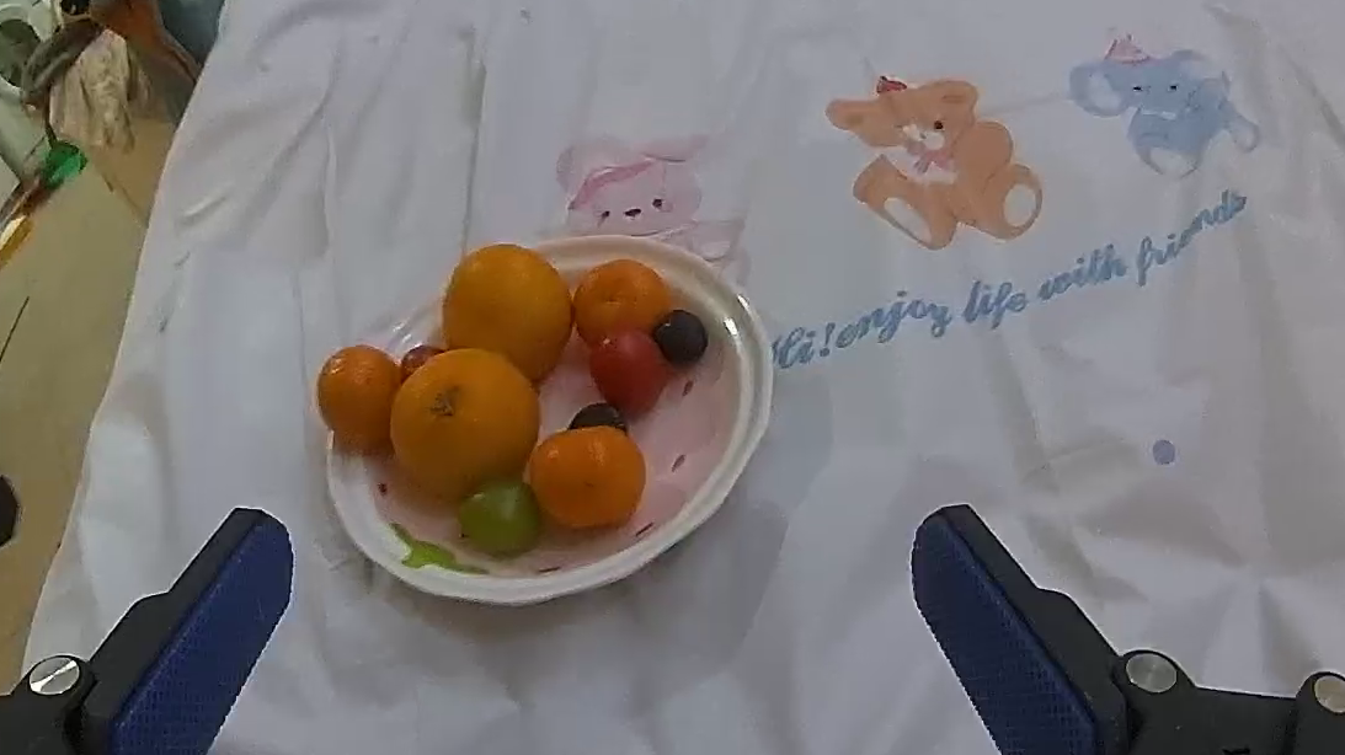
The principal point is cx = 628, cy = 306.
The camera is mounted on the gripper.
Question: Where is the tangerine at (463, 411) located with respect to the camera? Answer as x, y, z in cm, with axes x right, y down, z forward.
Answer: (-5.4, 4.3, 28.8)

